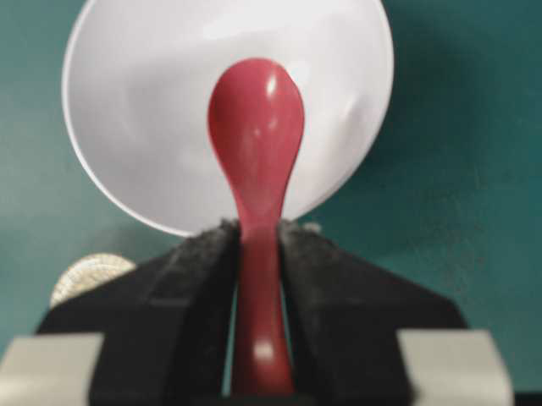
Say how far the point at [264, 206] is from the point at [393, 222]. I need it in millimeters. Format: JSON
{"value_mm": 137}
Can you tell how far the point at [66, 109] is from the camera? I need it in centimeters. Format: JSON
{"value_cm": 25.7}
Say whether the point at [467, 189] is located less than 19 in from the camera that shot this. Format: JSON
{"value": true}
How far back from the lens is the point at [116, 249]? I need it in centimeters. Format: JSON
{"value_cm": 31.3}
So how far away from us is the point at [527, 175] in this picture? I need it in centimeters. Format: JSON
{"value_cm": 28.1}
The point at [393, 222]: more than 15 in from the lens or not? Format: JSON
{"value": false}
